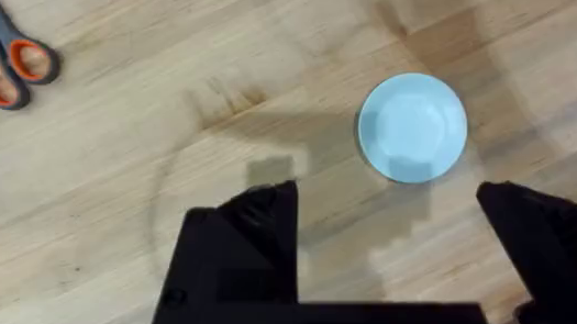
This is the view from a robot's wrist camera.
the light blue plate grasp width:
0.115 m
